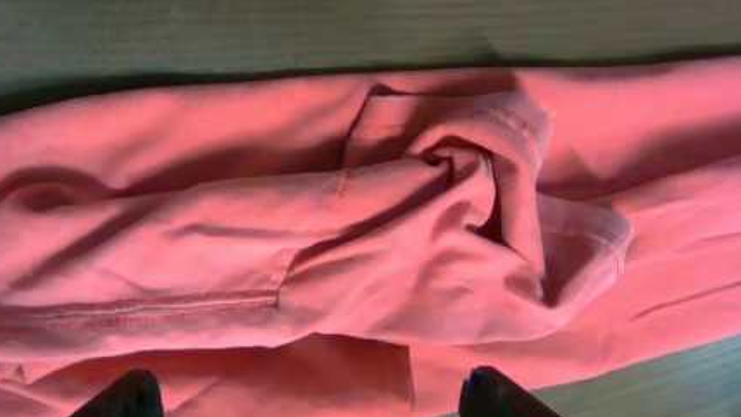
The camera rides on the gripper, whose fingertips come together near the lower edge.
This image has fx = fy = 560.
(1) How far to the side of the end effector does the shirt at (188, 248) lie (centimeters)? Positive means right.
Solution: -4.4
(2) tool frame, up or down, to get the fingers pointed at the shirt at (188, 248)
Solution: down
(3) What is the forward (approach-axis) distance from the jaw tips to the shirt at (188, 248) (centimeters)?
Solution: 10.1
